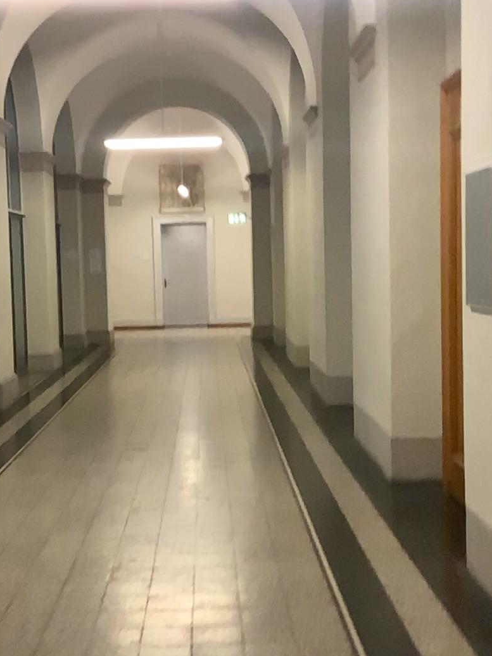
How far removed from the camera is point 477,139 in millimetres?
4372

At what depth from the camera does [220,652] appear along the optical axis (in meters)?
3.77

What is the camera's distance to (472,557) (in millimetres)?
4786

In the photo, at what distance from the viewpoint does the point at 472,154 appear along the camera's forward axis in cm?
445

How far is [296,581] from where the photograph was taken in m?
4.54

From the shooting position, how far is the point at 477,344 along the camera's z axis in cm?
461
